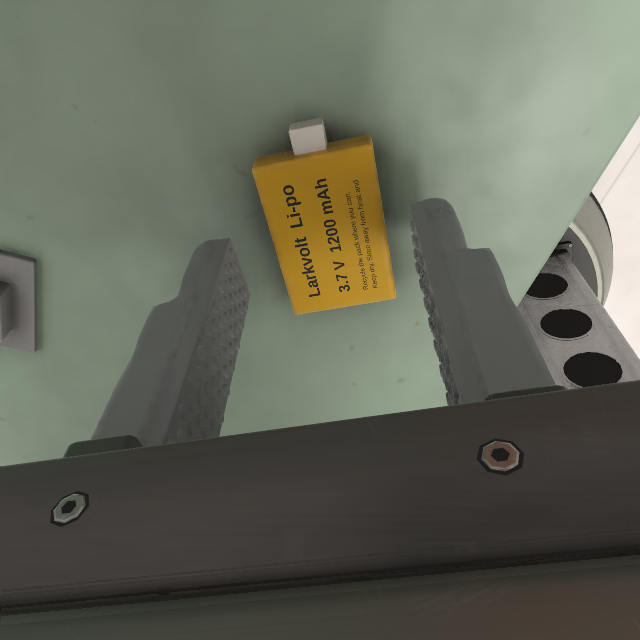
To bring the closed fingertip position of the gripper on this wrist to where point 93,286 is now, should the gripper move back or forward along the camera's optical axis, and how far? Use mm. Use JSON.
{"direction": "forward", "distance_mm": 29}

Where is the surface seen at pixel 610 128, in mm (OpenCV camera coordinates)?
(78, -52, 147)

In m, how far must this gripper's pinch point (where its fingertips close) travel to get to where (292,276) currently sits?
0.02

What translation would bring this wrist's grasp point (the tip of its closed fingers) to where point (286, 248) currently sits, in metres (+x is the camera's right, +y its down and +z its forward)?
(-0.011, -0.002, 0.009)

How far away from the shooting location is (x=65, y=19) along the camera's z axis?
0.13 meters

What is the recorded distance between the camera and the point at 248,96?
0.14 meters

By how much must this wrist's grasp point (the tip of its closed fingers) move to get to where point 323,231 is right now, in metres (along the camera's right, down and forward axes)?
(0.000, -0.006, 0.006)

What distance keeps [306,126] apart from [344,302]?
0.180 feet

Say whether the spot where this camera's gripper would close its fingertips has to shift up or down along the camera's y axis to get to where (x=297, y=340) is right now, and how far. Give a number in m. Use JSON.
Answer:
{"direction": "down", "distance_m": 0.026}

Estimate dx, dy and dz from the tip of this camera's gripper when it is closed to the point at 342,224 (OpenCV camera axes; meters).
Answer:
(0.005, -0.008, 0.004)

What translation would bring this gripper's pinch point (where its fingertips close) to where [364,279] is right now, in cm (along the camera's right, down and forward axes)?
(1.2, 0.7, 1.5)

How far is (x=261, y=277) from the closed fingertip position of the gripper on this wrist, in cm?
3.4

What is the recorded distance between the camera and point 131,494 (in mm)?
65

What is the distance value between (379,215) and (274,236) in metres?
0.03

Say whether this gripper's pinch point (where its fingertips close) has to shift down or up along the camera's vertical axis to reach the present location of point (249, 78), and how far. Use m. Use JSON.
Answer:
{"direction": "up", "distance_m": 0.044}

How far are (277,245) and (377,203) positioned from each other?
0.03m

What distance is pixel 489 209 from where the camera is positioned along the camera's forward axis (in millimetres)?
162

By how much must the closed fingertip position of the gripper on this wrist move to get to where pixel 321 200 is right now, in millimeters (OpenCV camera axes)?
(-1, -14, 0)

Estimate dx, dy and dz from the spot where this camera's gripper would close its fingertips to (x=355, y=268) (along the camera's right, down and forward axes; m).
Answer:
(0.009, 0.003, 0.013)

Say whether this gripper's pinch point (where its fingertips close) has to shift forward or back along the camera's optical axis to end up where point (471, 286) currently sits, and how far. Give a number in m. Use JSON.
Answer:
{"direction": "back", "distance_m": 0.046}
